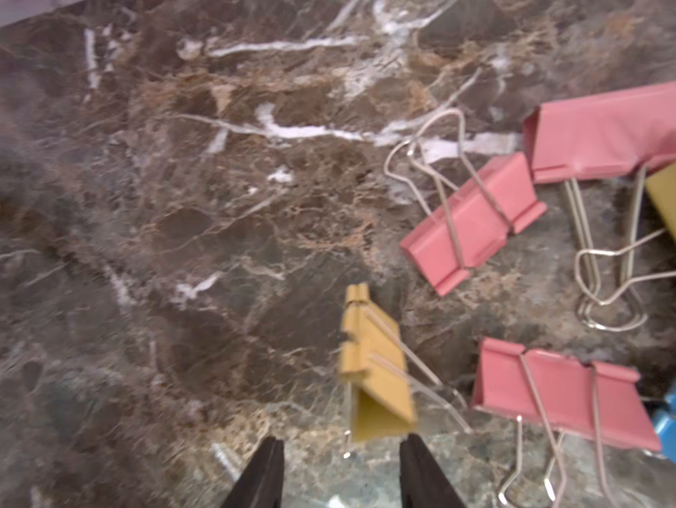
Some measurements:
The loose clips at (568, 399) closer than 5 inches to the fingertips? yes
